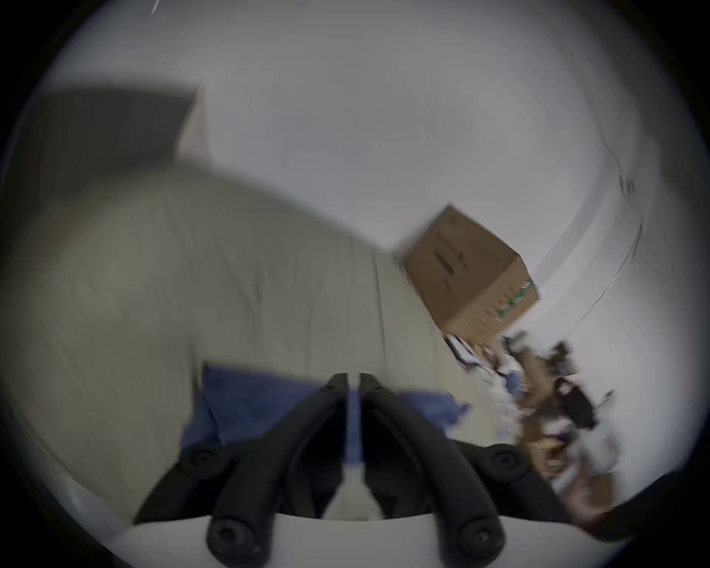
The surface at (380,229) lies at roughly 121.3 cm from the camera.
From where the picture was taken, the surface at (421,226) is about 123.5 cm away.
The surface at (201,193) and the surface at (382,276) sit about 74.1 cm from each other.
